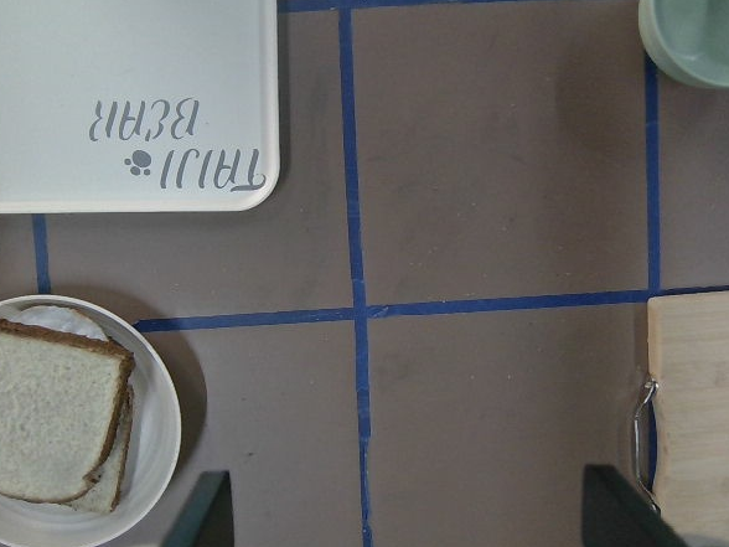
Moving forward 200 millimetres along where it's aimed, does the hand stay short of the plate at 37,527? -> Yes
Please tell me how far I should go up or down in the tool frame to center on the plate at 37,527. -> 176 millimetres down
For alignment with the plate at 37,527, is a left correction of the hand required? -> Yes
